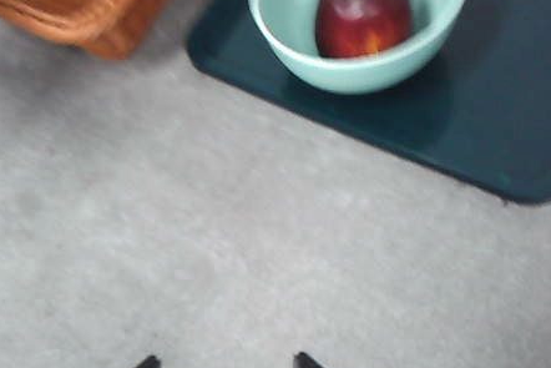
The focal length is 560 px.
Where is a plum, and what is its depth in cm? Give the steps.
Position in the image: (362, 6)
Edges: (318, 7), (410, 7)
Size in pixels = 410 - 318 = 92 px
Physical size ≈ 5.2 cm
Depth = focal length · physical size / size in pixels = 560 · 5.2 / 92 = 31.7 cm
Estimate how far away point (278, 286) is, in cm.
32.6
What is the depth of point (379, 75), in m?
0.312
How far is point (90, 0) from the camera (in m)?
0.450
